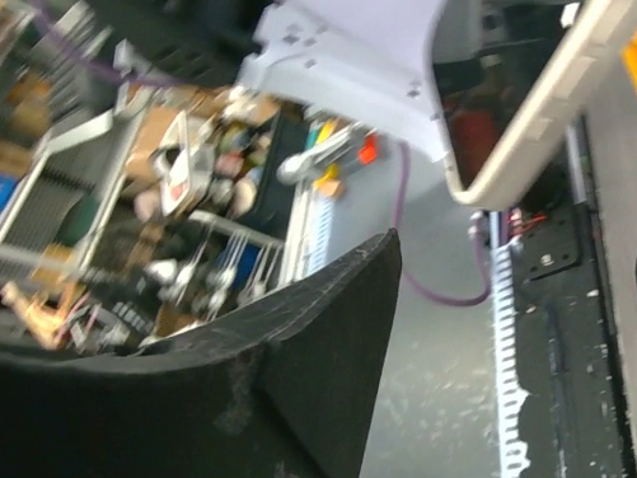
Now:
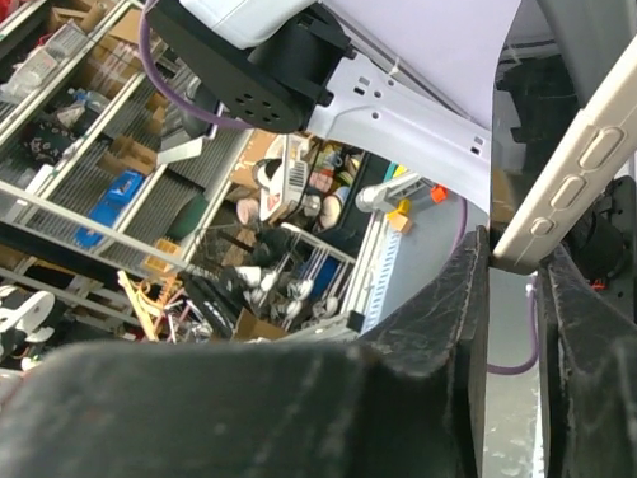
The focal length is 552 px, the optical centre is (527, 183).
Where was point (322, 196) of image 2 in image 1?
[232, 180]
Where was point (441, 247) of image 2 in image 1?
[378, 206]
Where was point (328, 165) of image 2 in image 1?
[235, 147]
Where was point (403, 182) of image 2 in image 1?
[330, 146]
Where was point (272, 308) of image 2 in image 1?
[192, 304]
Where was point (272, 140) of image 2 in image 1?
[167, 127]
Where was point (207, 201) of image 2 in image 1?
[99, 200]
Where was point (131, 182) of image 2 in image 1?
[2, 187]
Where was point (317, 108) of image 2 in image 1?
[246, 60]
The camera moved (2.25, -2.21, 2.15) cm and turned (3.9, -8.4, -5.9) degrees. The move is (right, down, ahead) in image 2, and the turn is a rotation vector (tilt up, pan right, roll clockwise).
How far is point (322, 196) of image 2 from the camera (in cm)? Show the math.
In image 1: (232, 180)
Lens distortion: small
Corrected for the turn = (232, 180) rotated by (-3.9, 8.4, 5.9) degrees = (329, 192)
Shift in x = 329 - 322 = 7 px, too small to triangulate
Depth by eye ~ 283.2 cm
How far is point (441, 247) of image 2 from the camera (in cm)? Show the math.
In image 1: (378, 206)
Lens distortion: small
Corrected for the turn = (378, 206) rotated by (-3.9, 8.4, 5.9) degrees = (458, 232)
Shift in x = 458 - 441 = 17 px
Pixels from centre = 458 - 527 = -69 px
Depth = (focal length * move right - pixels from centre * move ahead) / shift = (552 * 2.25 - (-69) * 2.15) / 17 = (1242 - (-148.35)) / 17 = 1390.35 / 17 = 81.8 cm
